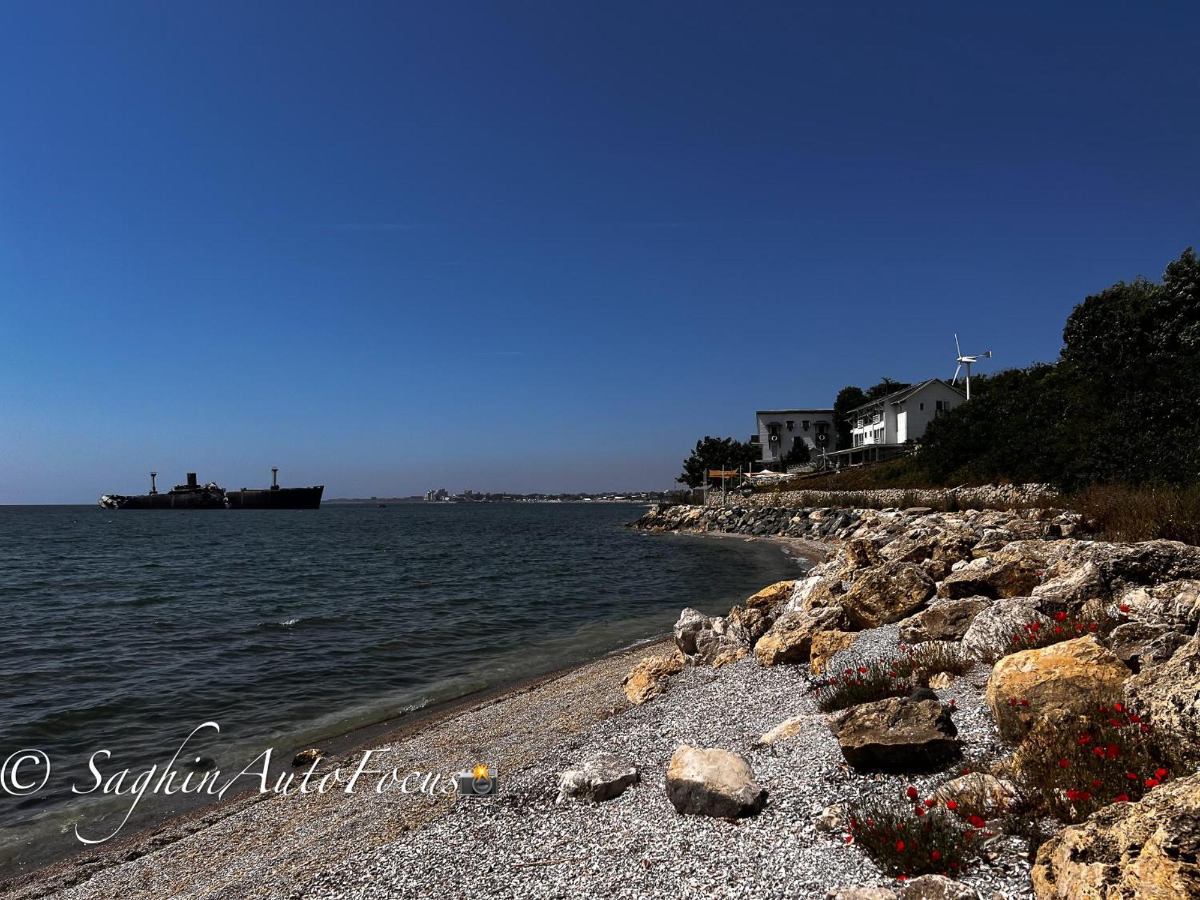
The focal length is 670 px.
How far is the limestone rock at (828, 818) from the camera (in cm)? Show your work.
Opposite edges: (813, 820), (846, 820)
True span ≈ 27.5 cm
Apparent span = 846 − 813 = 33 px
Depth = focal length × true span ÷ apparent span = 670 × 27.5 ÷ 33 = 558.3 cm
